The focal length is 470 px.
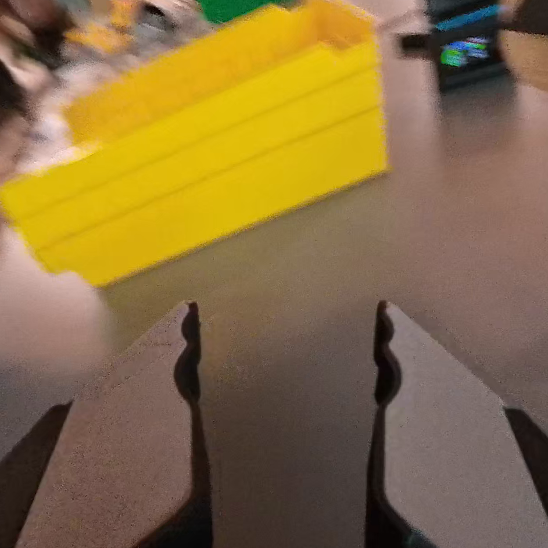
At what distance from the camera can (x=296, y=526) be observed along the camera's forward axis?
6.92 inches

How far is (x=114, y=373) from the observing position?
0.327 feet

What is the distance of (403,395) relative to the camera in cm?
9.2

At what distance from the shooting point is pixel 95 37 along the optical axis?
179.4 centimetres

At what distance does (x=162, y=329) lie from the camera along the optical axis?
0.117 meters

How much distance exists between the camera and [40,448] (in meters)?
0.079

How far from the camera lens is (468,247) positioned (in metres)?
0.278
